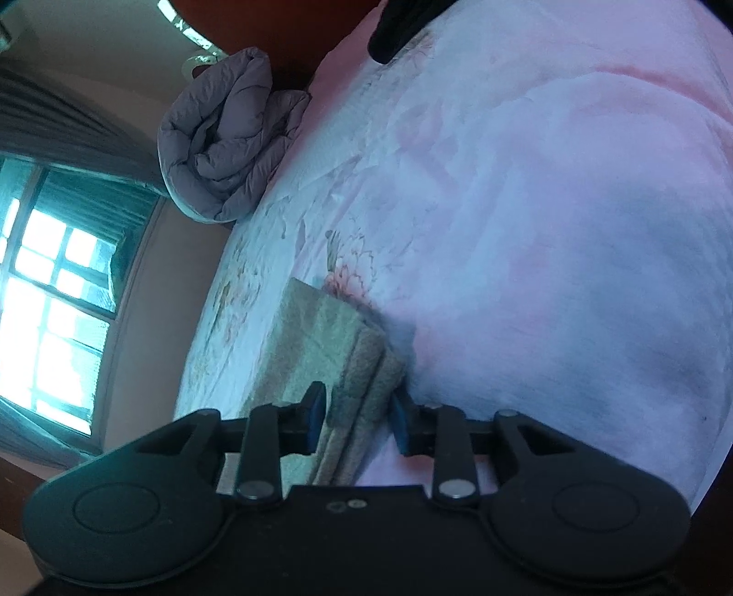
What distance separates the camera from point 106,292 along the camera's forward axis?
5.117 ft

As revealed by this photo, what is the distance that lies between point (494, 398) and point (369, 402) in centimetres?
4.7

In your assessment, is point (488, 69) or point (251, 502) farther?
point (488, 69)

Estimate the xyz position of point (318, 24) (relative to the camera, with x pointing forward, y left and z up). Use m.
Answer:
(0.582, 0.099, 0.667)

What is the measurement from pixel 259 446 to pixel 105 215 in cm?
206.8

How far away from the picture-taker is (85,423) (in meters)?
1.513

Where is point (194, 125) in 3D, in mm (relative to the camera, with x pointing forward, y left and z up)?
(680, 409, 459)

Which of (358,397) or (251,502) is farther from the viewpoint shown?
(358,397)

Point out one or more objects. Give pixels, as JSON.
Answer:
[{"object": "pants", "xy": [320, 339]}]

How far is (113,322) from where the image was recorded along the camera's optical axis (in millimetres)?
1509

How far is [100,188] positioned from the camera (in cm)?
141.3

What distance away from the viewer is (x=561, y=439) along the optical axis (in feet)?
0.233

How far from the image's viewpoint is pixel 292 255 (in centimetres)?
33.3

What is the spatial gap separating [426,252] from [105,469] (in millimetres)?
139

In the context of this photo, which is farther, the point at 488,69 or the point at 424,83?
the point at 424,83

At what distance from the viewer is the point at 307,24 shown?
587mm

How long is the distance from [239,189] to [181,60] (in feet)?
2.598

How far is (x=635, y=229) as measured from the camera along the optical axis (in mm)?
69
